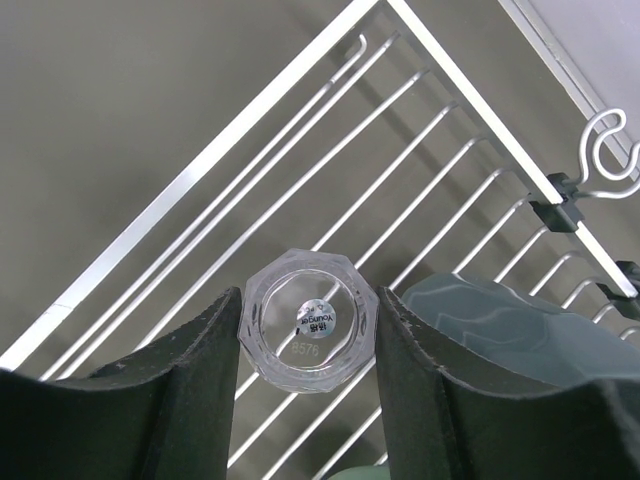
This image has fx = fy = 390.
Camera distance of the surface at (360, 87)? 250 mm
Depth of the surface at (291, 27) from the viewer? 238 mm
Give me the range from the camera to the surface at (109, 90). 222 mm
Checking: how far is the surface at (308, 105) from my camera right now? 240 mm
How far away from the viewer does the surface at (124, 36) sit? 222 mm
